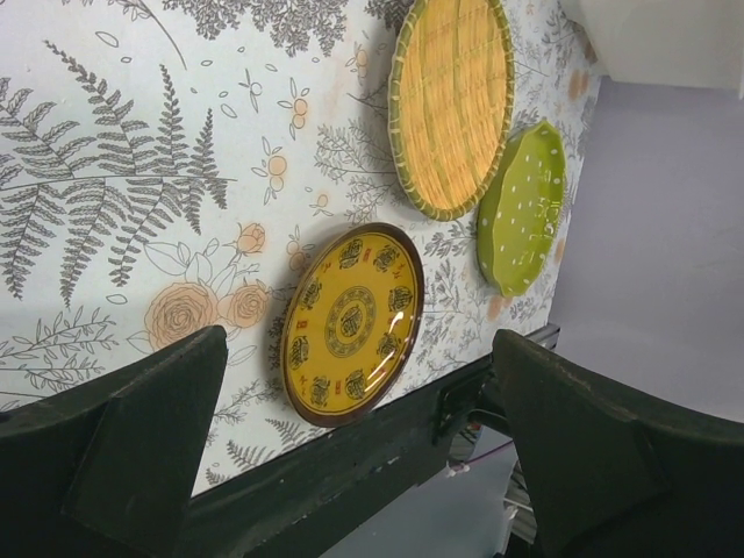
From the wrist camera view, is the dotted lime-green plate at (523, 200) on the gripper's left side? No
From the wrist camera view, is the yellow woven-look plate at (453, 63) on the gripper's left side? No
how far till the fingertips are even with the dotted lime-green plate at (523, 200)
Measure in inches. It's 12.8 in.
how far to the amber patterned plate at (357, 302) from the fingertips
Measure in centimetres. Close to 18.9 cm.
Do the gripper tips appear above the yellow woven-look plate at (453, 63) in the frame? No.
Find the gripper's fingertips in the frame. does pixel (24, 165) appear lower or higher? Pixel (24, 165) is higher in the frame.
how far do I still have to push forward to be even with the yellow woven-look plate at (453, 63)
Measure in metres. About 0.271 m, forward only.
